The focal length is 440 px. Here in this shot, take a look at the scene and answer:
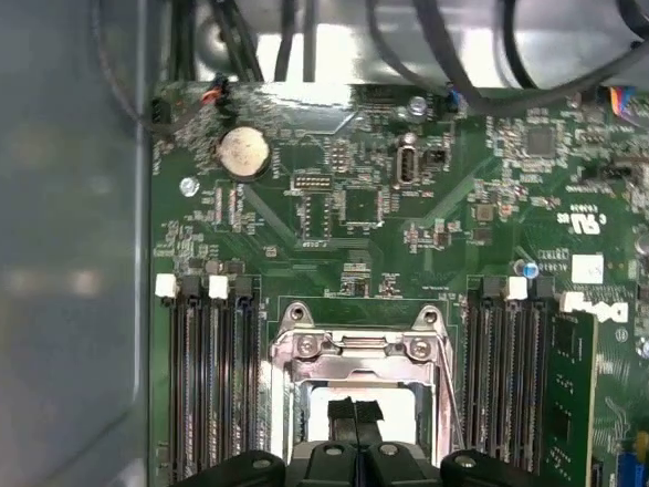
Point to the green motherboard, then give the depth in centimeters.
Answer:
(341,217), 18.5 centimeters

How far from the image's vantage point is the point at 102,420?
154mm

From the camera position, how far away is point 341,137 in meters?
0.184

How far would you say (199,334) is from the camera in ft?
0.601

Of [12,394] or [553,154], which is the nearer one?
[12,394]

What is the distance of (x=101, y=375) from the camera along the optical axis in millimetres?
153

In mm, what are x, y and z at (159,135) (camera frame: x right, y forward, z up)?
(-70, 186, 46)

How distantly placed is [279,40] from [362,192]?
0.266 feet

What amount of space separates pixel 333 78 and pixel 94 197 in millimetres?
113

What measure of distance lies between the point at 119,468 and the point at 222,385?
0.048 metres

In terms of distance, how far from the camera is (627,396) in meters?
0.184

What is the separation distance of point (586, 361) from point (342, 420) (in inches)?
3.55

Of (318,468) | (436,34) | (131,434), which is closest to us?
(318,468)

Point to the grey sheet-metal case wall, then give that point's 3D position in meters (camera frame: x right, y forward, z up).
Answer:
(53, 258), at (-0.078, 0.126, -0.004)

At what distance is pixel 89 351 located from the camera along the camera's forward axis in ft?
0.477

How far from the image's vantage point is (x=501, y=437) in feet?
0.597

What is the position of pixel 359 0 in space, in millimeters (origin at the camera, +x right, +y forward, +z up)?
(16, 197, 109)

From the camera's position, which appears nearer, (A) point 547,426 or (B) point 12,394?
(B) point 12,394

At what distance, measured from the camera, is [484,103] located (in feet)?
0.545
